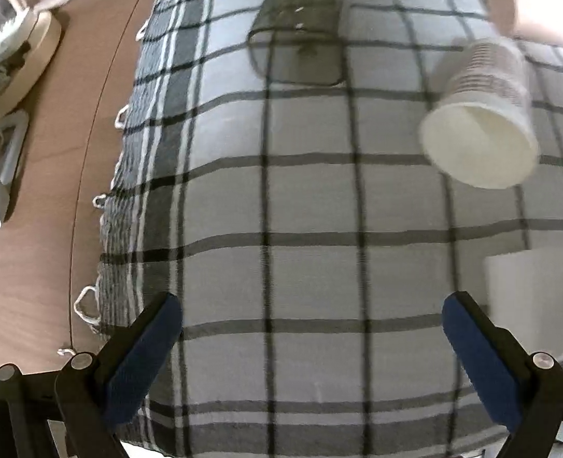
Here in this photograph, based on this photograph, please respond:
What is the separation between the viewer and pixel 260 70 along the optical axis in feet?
0.75

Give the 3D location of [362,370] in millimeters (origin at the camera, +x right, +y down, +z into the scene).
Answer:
(48, 88, 178)

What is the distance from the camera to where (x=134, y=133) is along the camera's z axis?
0.777 feet

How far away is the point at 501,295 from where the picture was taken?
17.0 centimetres

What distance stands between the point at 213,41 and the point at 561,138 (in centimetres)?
32.0

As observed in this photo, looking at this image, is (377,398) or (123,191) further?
(123,191)

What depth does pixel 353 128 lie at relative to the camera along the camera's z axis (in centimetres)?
21.0

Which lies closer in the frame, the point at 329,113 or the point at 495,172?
the point at 495,172

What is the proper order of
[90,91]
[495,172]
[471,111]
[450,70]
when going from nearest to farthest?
[471,111] → [495,172] → [450,70] → [90,91]

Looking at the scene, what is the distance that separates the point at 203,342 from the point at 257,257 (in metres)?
0.07

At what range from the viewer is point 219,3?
0.26 meters

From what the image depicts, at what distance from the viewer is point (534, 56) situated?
0.650 feet

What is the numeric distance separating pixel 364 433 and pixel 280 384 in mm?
64

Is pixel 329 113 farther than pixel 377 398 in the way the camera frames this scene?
Yes

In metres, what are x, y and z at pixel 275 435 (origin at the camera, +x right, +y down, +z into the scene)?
(-0.007, 0.135, 0.177)

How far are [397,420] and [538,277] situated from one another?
135 mm

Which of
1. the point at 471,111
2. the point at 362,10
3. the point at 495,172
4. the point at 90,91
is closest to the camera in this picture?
the point at 471,111

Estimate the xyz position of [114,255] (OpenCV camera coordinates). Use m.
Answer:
(-0.127, 0.022, 0.219)

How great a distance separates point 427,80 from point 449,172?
0.262 ft

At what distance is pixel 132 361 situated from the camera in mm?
77

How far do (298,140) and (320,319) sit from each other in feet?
0.39

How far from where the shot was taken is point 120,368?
7.1 centimetres

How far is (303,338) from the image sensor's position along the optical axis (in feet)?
0.62
